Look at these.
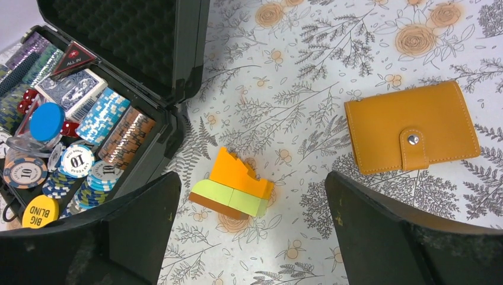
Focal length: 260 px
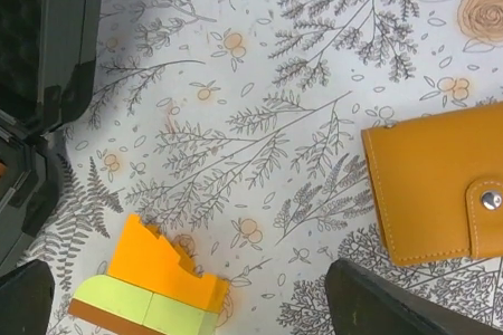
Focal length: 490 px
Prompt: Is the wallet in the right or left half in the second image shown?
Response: right

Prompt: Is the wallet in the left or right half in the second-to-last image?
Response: right

